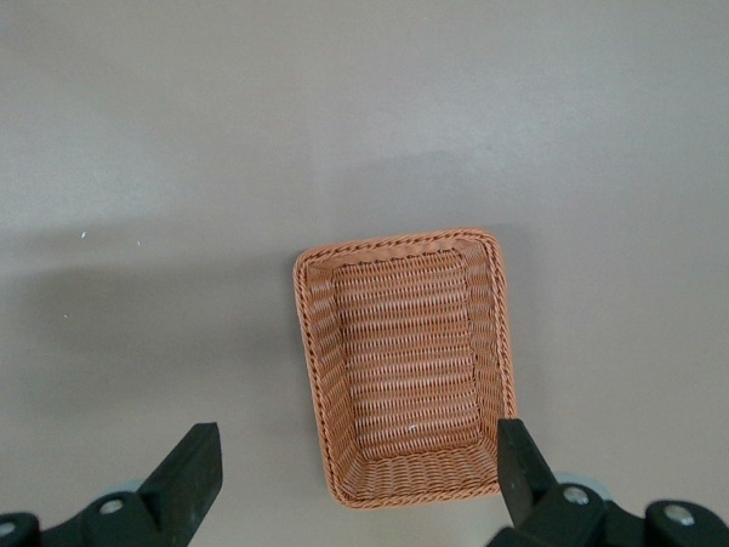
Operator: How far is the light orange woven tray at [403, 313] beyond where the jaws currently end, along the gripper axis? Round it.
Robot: 17 inches
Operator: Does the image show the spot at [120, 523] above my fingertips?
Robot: No
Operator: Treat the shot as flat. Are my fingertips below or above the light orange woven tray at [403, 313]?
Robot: Below
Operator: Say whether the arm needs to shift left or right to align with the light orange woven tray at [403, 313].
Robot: Right
